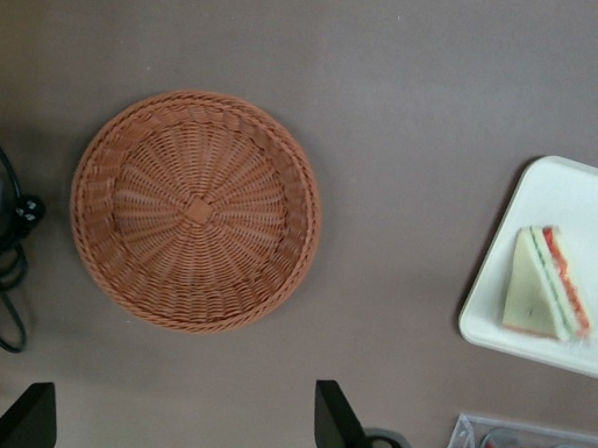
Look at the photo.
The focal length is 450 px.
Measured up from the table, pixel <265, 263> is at 2 cm.
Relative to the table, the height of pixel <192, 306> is 4 cm.
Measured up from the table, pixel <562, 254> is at 3 cm.
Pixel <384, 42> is 0 cm above the table.
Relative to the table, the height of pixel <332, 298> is 0 cm.
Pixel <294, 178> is 4 cm above the table.
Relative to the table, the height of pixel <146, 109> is 4 cm.
